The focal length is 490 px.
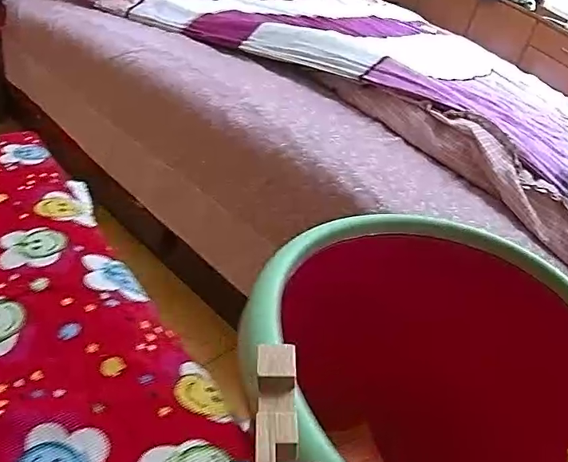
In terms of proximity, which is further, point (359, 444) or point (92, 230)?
point (359, 444)

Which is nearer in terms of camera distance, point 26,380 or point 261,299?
point 26,380

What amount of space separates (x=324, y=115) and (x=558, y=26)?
240.5 cm

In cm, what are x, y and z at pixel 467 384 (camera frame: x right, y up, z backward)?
(14.4, -11.4, -34.9)

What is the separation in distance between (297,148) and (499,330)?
45.7 cm

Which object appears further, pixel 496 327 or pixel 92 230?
pixel 496 327

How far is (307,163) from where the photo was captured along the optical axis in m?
0.701

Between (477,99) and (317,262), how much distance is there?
0.909 metres

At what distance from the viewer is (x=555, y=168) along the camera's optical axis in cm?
70.5

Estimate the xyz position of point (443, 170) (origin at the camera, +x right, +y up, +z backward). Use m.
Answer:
(0.244, 0.102, -0.735)

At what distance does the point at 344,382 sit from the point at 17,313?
0.264 meters

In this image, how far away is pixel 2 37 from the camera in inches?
50.96

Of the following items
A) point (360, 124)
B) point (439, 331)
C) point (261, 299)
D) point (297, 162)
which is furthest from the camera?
point (360, 124)

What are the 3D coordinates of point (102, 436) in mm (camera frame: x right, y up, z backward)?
(-69, -74, -164)

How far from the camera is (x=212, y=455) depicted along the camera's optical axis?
165mm

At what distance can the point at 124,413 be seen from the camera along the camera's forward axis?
173mm

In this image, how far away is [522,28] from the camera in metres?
2.478

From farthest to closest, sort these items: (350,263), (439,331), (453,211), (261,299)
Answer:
1. (453,211)
2. (439,331)
3. (350,263)
4. (261,299)

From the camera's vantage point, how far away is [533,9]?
8.298 feet

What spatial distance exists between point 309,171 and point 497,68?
4.242 feet

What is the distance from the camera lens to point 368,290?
0.324 meters

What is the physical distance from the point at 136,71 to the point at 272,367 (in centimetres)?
90.3

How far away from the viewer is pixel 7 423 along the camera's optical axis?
0.158 m
